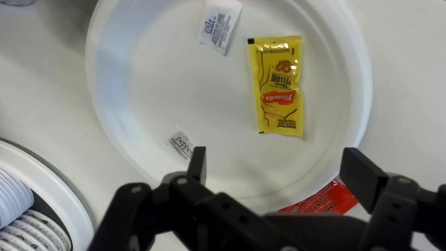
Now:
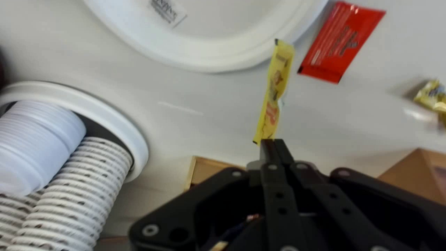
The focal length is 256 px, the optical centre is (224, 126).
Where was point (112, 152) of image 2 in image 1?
[50, 236]
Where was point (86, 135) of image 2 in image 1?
[31, 207]
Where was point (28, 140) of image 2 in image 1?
out of view
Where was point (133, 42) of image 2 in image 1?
[113, 145]
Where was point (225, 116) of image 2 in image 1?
hidden
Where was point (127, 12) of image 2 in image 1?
[116, 119]
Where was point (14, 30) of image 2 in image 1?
[1, 92]
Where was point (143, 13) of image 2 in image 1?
[132, 122]
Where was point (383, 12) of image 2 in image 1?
hidden
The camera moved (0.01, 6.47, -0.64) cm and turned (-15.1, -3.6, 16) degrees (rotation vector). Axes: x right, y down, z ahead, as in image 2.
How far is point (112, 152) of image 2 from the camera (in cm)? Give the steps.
In image 1: (50, 236)
Lens distortion: small
With the camera's turn undone = (50, 236) rotated by (15.1, 3.6, -16) degrees = (110, 196)
Parallax in y = 196 - 152 = 44 px
Pixels from centre = 196 - 126 = 70 px
Depth = (focal length * move down - pixels from centre * move ahead) / parallax = (256 * 6.47 - 70 * (-0.64)) / 44 = (1656.32 - (-44.8)) / 44 = 1701.12 / 44 = 38.7 cm
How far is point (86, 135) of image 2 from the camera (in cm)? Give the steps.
In image 1: (31, 207)
Lens distortion: small
With the camera's turn undone = (31, 207) rotated by (15.1, 3.6, -16) degrees = (84, 178)
Parallax in y = 178 - 135 = 43 px
Pixels from centre = 178 - 126 = 52 px
Depth = (focal length * move down - pixels from centre * move ahead) / parallax = (256 * 6.47 - 52 * (-0.64)) / 43 = (1656.32 - (-33.28)) / 43 = 1689.6 / 43 = 39.3 cm
